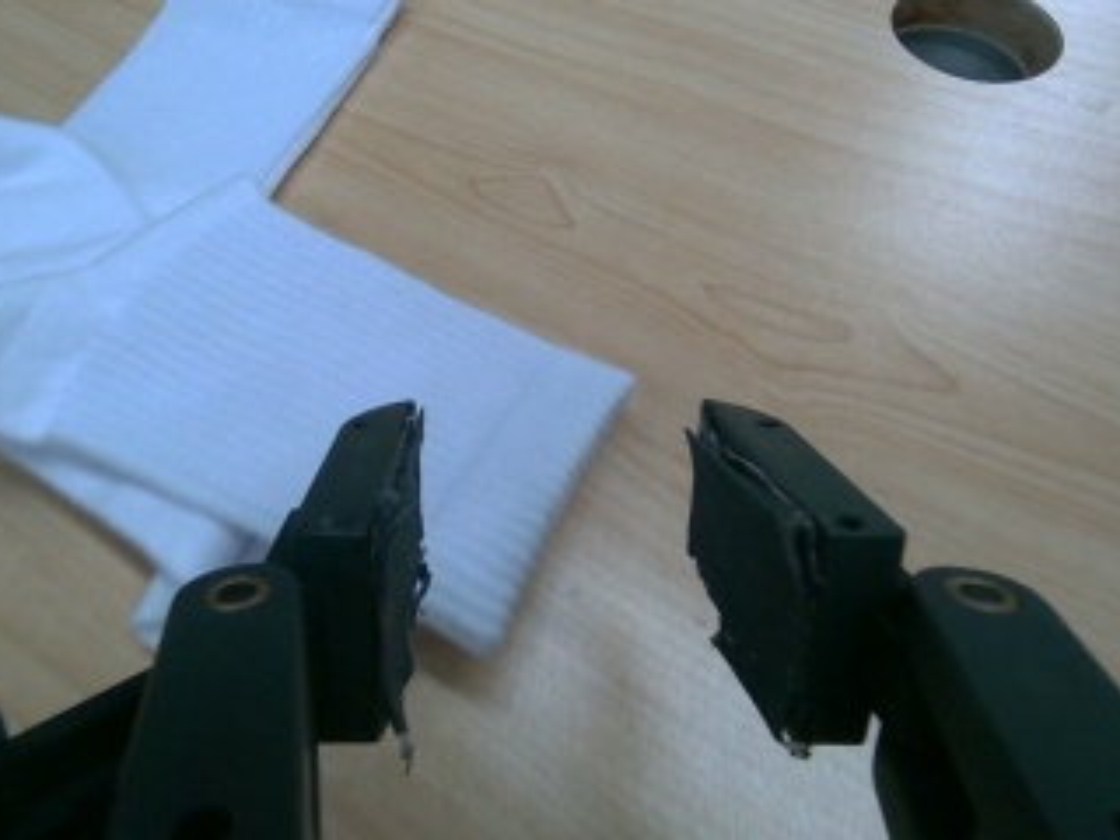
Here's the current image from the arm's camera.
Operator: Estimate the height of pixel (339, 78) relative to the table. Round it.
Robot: roughly 0 centimeters
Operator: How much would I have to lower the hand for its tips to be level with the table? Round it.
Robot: roughly 5 centimeters
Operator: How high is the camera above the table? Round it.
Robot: roughly 15 centimeters
